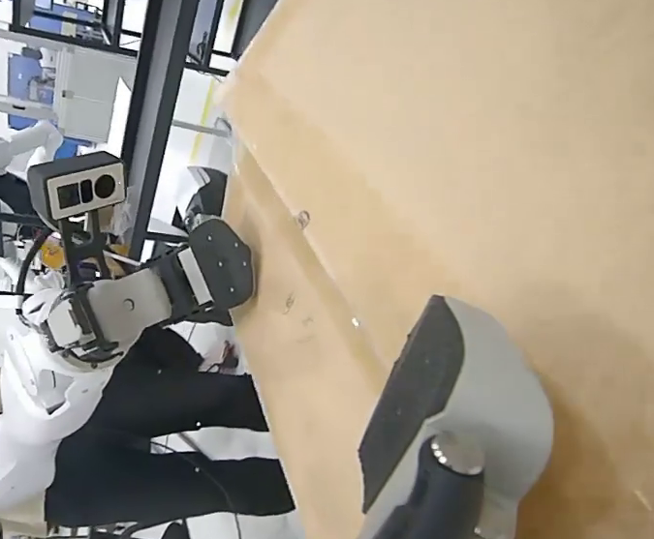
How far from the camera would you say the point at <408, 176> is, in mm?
The depth is 177 mm.

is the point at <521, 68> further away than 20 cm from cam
no

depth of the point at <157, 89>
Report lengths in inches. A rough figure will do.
About 30 in from the camera.

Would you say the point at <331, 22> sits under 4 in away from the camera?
no

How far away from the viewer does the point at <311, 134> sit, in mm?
About 234 mm from the camera.

